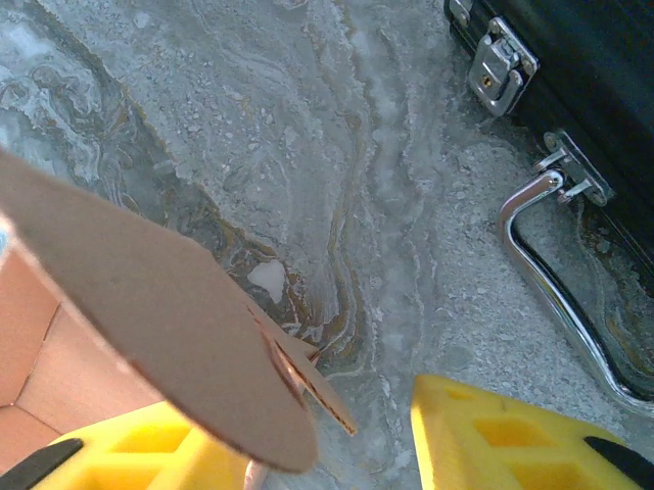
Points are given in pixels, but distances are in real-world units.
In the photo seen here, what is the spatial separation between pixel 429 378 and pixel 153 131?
0.210 metres

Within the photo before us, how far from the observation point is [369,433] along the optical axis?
184mm

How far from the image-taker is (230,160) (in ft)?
0.709

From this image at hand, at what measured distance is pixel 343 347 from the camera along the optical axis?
0.628ft

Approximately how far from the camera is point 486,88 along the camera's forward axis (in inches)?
6.71

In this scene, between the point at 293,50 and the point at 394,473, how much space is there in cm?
21.9

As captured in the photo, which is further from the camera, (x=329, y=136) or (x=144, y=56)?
(x=144, y=56)

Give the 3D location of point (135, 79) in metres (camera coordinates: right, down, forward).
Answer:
(-0.115, -0.099, 0.236)

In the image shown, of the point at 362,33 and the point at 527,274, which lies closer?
the point at 527,274

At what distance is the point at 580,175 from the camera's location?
150 millimetres

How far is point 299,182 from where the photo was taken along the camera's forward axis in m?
0.207

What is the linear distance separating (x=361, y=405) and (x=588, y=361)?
3.91 inches

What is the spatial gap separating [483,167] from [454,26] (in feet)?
0.218

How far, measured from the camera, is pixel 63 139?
0.788ft

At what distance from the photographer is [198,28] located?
0.760 ft

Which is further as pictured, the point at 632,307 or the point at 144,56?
the point at 144,56

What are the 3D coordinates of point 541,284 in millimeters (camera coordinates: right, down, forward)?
(91, 17, 171)
